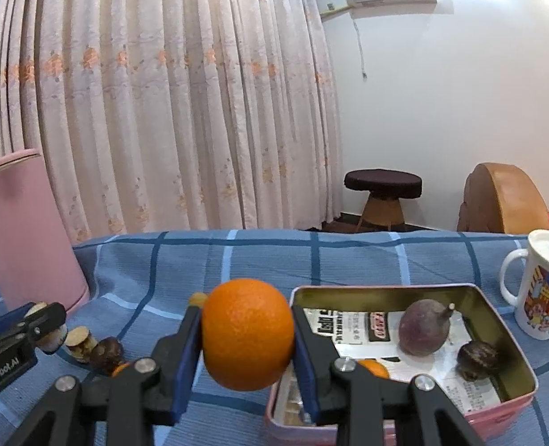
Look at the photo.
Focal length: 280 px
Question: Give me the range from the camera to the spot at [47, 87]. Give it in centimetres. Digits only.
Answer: 65.2

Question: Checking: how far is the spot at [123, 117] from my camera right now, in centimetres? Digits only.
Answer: 95.0

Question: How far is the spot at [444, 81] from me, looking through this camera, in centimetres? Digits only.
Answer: 173.6

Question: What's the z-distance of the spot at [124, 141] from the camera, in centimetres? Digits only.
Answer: 97.8

